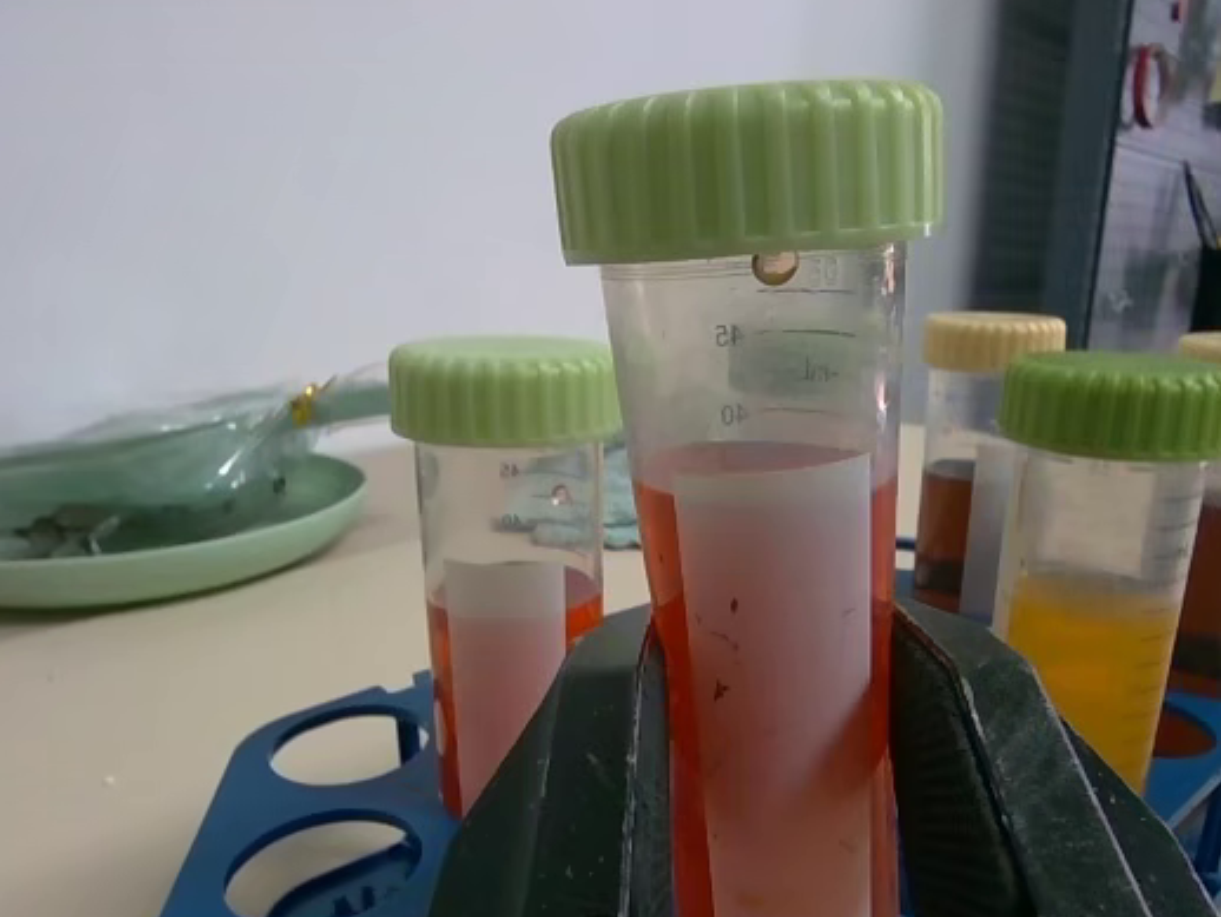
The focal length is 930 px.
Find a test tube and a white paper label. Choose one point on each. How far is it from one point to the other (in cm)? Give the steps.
Test tube: pixel (748, 215), depth ≈ 7.1 cm
White paper label: pixel (774, 545), depth ≈ 8.1 cm
Difference across the image ≈ 2.5 cm
Depth difference = 8.1 - 7.1 = 1.0 cm
Distance = √(difference across the image² + depth difference²) = √(2.5² + 1.0²) = 2.7 cm
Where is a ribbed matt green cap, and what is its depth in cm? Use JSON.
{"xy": [477, 387], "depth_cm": 12.5}
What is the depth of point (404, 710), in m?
0.184
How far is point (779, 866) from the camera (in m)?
0.093
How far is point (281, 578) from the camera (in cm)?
38.6
